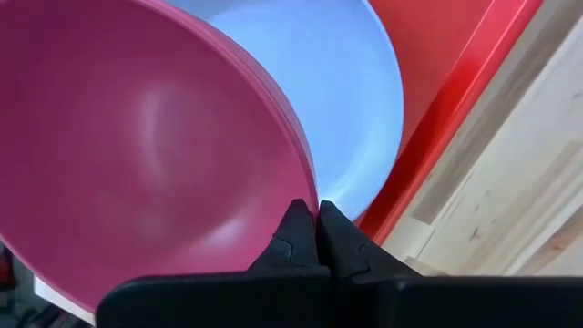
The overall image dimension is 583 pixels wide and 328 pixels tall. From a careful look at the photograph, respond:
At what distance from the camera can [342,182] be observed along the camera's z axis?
26.4cm

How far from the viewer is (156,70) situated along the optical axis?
129 mm

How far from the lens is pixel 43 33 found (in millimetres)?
108

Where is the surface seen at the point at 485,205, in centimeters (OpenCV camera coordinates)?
(16.9, 3.4, 25.7)

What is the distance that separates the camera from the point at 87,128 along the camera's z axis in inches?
5.44

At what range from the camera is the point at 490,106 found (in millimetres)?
230

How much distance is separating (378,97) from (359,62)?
0.101 ft

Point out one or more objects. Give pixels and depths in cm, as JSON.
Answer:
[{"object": "bowl", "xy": [138, 137], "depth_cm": 14.7}]

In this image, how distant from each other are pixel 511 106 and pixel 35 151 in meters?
0.30

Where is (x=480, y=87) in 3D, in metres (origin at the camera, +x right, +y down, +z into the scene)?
(0.133, -0.057, 0.208)

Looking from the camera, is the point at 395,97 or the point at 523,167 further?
the point at 523,167

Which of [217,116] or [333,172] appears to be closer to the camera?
[217,116]

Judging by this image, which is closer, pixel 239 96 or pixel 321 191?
pixel 239 96

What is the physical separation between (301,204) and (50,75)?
0.383 ft

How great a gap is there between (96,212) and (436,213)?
0.26 metres

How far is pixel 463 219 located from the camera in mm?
266

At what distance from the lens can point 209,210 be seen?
0.509 feet

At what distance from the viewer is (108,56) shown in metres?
0.12
